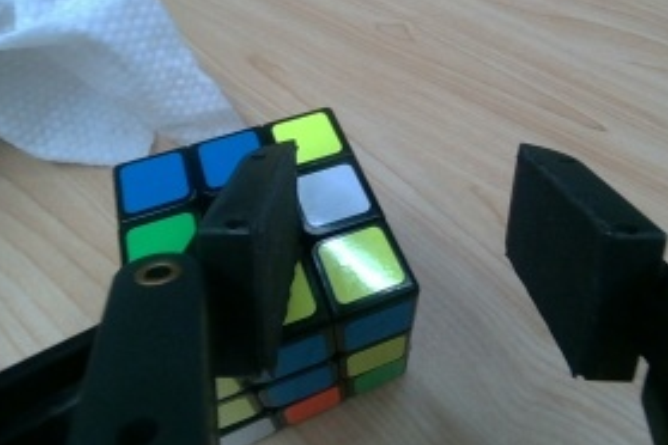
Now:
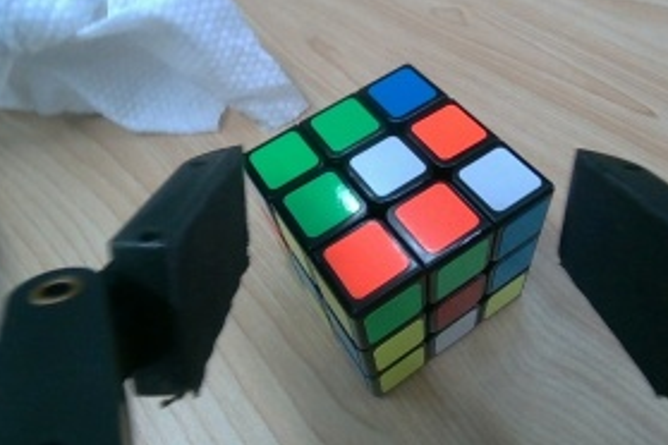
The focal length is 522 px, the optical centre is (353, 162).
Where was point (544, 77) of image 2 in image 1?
[496, 94]
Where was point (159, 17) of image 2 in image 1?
[84, 34]
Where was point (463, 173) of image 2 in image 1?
moved
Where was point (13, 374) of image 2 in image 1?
on the gripper
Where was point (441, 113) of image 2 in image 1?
moved
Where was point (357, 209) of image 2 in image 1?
moved
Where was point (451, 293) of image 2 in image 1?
moved
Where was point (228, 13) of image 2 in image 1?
[168, 29]
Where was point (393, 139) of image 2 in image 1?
moved
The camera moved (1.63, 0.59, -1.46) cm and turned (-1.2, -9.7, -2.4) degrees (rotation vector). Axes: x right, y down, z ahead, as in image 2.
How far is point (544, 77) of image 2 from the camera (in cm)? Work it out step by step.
Match in image 1: (496, 94)
Lens distortion: small
Without the rotation = (496, 94) rotated by (1.2, 9.7, 2.4) degrees = (600, 86)
Shift in x = 600 - 544 = 56 px
Pixels from centre = 600 - 353 = 247 px
Depth = (focal length × move right - pixels from centre × move ahead) / shift = (522 × 1.63 - 247 × (-1.46)) / 56 = (850.86 - (-360.62)) / 56 = 1211.48 / 56 = 21.6 cm
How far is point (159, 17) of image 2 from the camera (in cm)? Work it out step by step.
Match in image 1: (84, 34)
Lens distortion: small
Without the rotation = (84, 34) rotated by (1.2, 9.7, 2.4) degrees = (192, 23)
Shift in x = 192 - 159 = 33 px
Pixels from centre = 192 - 353 = -161 px
Depth = (focal length × move right - pixels from centre × move ahead) / shift = (522 × 1.63 - (-161) × (-1.46)) / 33 = (850.86 - 235.06) / 33 = 615.8 / 33 = 18.7 cm
